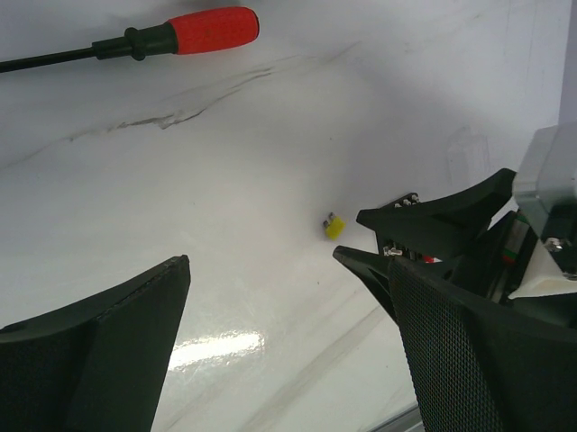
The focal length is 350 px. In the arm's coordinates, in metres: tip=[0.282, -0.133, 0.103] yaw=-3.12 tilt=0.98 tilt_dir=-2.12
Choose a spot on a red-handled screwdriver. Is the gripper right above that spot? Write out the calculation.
Red-handled screwdriver: pixel (225, 27)
Spot straight below the gripper: (184, 234)
Gap right in the picture ≈ 0.022 m
Gap up in the picture ≈ 0.125 m
Picture right, in the arm's axes = (cos(yaw), sin(yaw)) = (cos(-3.12), sin(-3.12)) = (-1.000, -0.022)
Picture up, in the arm's axes = (-sin(yaw), cos(yaw)) = (0.022, -1.000)
Move = gap right × picture right + gap up × picture up = 0.022 × (-1.000, -0.022) + 0.125 × (0.022, -1.000) = (-0.019, -0.125) m
Target = tip + move = (0.282, -0.133) + (-0.019, -0.125) = (0.263, -0.258) m
Length of the move = √((-0.019)² + (-0.125)²) = 0.126 m
Lined up (within 0.02 m)? 0.126 ≥ 0.02, so no
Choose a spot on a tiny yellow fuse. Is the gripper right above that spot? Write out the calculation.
Tiny yellow fuse: pixel (334, 225)
Spot straight below the gripper: (184, 234)
Gap right in the picture ≈ 0.128 m
Gap up in the picture ≈ -0.004 m
Picture right, in the arm's axes = (cos(yaw), sin(yaw)) = (cos(-3.12), sin(-3.12)) = (-1.000, -0.022)
Picture up, in the arm's axes = (-sin(yaw), cos(yaw)) = (0.022, -1.000)
Move = gap right × picture right + gap up × picture up = 0.128 × (-1.000, -0.022) + (-0.004) × (0.022, -1.000) = (-0.128, 0.001) m
Target = tip + move = (0.282, -0.133) + (-0.128, 0.001) = (0.154, -0.132) m
Length of the move = √((-0.128)² + 0.001²) = 0.128 m
Lined up (within 0.02 m)? 0.128 ≥ 0.02, so no
